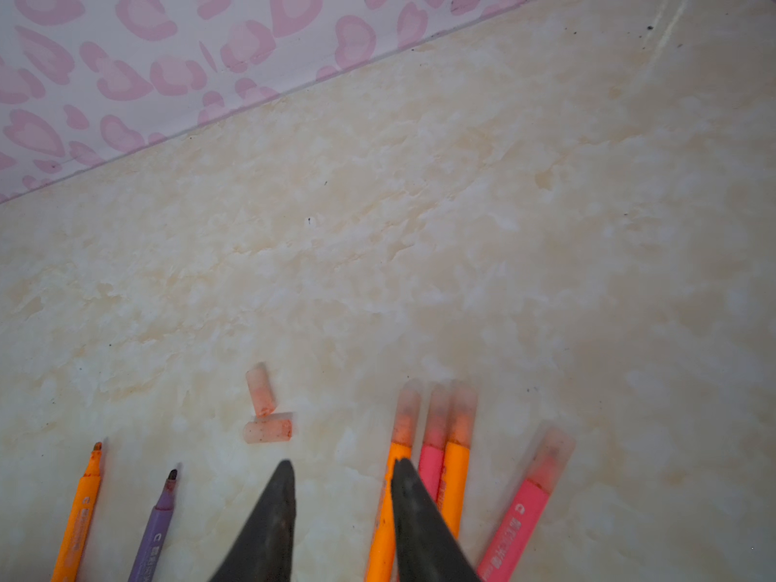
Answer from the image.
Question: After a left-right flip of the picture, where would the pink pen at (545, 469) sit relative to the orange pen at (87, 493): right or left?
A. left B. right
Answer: A

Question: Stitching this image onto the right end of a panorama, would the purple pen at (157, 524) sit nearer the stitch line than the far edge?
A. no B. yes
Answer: B

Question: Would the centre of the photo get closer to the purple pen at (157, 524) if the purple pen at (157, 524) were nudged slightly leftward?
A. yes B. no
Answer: B

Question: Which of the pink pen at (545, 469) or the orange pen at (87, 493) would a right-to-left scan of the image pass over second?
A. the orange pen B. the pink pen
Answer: A

